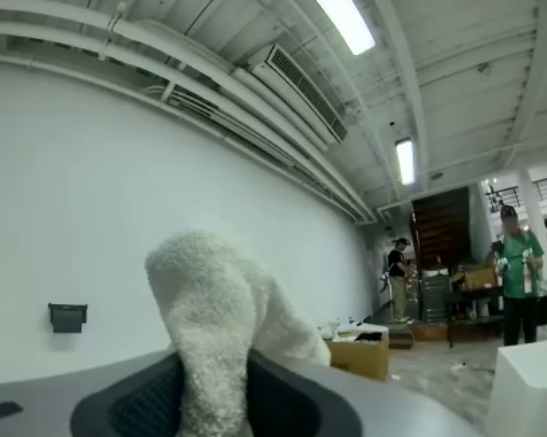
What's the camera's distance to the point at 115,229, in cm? About 87.7 centimetres
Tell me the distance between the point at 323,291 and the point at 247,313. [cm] About 280.7 centimetres
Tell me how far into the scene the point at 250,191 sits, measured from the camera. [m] About 1.931 metres
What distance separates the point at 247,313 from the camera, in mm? About 96 millimetres
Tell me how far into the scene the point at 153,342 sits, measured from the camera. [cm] About 85.3 centimetres
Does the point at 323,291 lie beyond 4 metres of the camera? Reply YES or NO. NO
